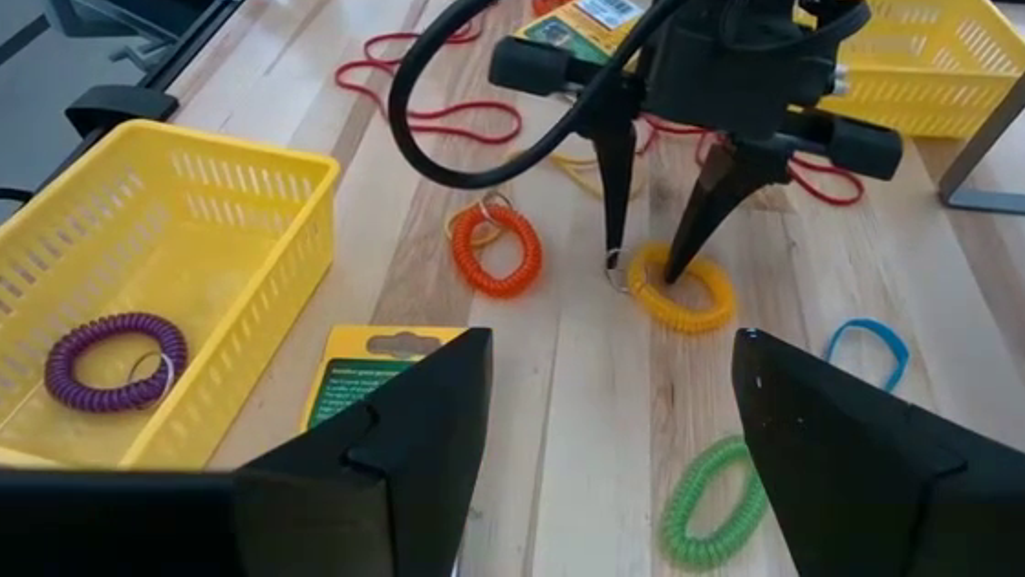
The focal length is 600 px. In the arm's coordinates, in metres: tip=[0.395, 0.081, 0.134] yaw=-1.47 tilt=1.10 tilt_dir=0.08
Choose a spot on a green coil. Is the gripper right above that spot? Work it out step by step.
Green coil: at (705, 552)
Where the gripper would land: (570, 567)
Error right in the picture ≈ 0.051 m
Error up in the picture ≈ 0.006 m
Picture right, in the arm's axes = (cos(yaw), sin(yaw)) = (cos(-1.47), sin(-1.47)) = (0.101, -0.995)
Picture up, in the arm's axes = (-sin(yaw), cos(yaw)) = (0.995, 0.101)
Move = error right × picture right + error up × picture up = 0.051 × (0.101, -0.995) + 0.006 × (0.995, 0.101) = (0.011, -0.050) m
Target = tip + move = (0.395, 0.081) + (0.011, -0.050) = (0.406, 0.031) m
Distance to move = √(0.011² + (-0.050)²) = 0.051 m
Lined up (within 0.02 m)? 0.051 ≥ 0.02, so no
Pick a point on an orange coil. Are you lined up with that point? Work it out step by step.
Orange coil: at (506, 286)
Where the gripper would land: (570, 567)
Error right in the picture ≈ -0.031 m
Error up in the picture ≈ 0.124 m
Picture right, in the arm's axes = (cos(yaw), sin(yaw)) = (cos(-1.47), sin(-1.47)) = (0.101, -0.995)
Picture up, in the arm's axes = (-sin(yaw), cos(yaw)) = (0.995, 0.101)
Move = error right × picture right + error up × picture up = -0.031 × (0.101, -0.995) + 0.124 × (0.995, 0.101) = (0.120, 0.043) m
Target = tip + move = (0.395, 0.081) + (0.120, 0.043) = (0.515, 0.124) m
Distance to move = √(0.120² + 0.043²) = 0.127 m
Lined up (within 0.02 m)? 0.127 ≥ 0.02, so no
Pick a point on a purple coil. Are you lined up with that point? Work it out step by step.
Purple coil: at (140, 394)
Where the gripper would land: (570, 567)
Error right in the picture ≈ -0.179 m
Error up in the picture ≈ 0.059 m
Picture right, in the arm's axes = (cos(yaw), sin(yaw)) = (cos(-1.47), sin(-1.47)) = (0.101, -0.995)
Picture up, in the arm's axes = (-sin(yaw), cos(yaw)) = (0.995, 0.101)
Move = error right × picture right + error up × picture up = -0.179 × (0.101, -0.995) + 0.059 × (0.995, 0.101) = (0.041, 0.184) m
Target = tip + move = (0.395, 0.081) + (0.041, 0.184) = (0.436, 0.265) m
Distance to move = √(0.041² + 0.184²) = 0.189 m
Lined up (within 0.02 m)? 0.189 ≥ 0.02, so no
